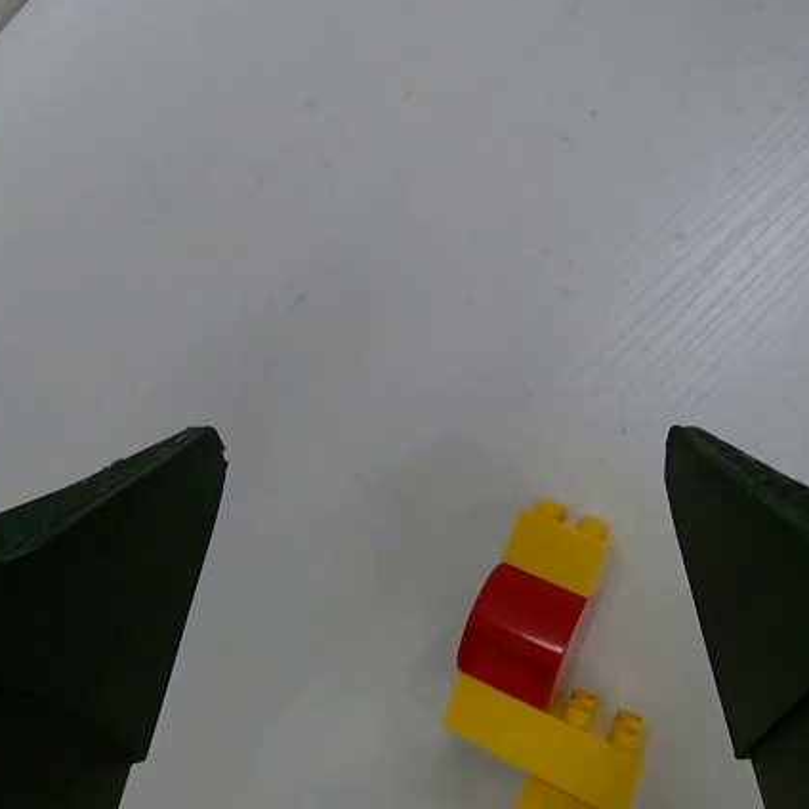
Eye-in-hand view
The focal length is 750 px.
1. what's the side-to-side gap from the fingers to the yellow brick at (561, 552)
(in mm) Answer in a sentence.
For the fingers to line up with the yellow brick at (561, 552), the hand should shift 37 mm right.
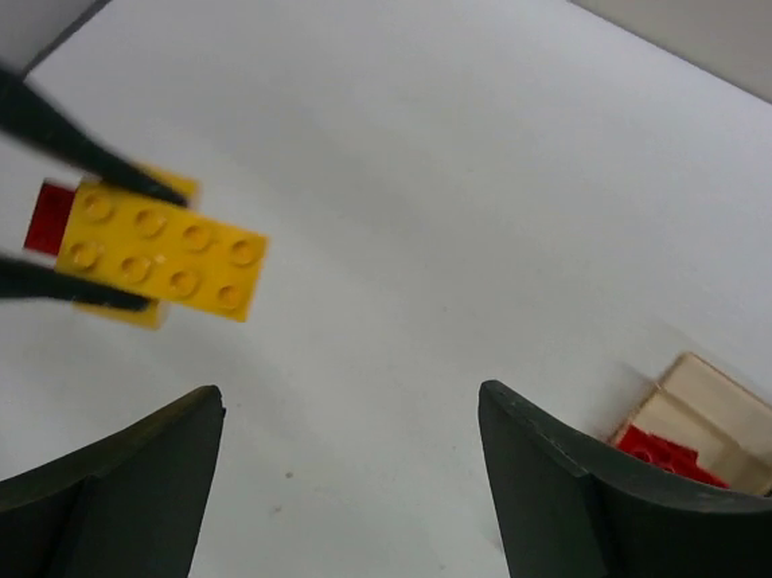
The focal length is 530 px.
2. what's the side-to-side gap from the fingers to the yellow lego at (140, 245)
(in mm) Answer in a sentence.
For the fingers to line up with the yellow lego at (140, 245), the hand should shift 71 mm left.
